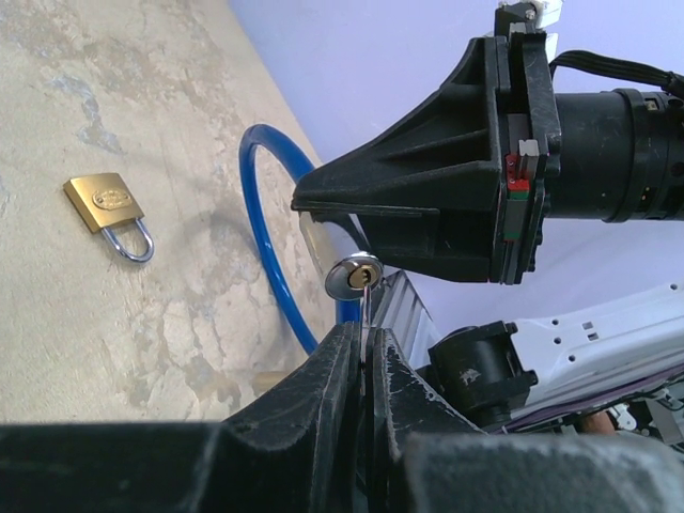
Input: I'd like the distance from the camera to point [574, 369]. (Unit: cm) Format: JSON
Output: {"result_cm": 37.3}
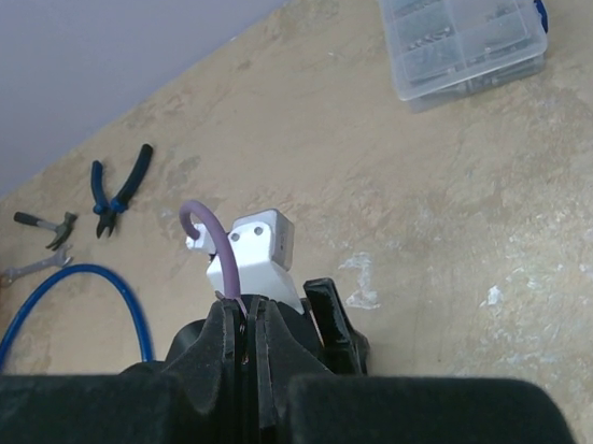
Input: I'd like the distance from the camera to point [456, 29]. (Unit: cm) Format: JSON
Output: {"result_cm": 48.2}
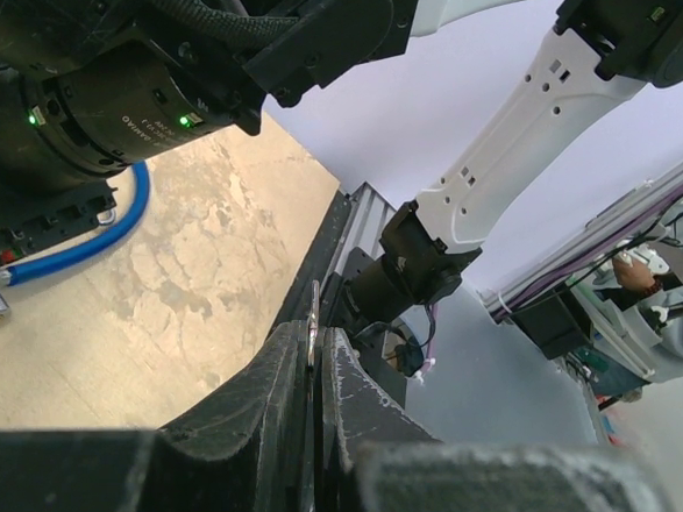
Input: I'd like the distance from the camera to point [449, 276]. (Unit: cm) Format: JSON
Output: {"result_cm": 47.4}
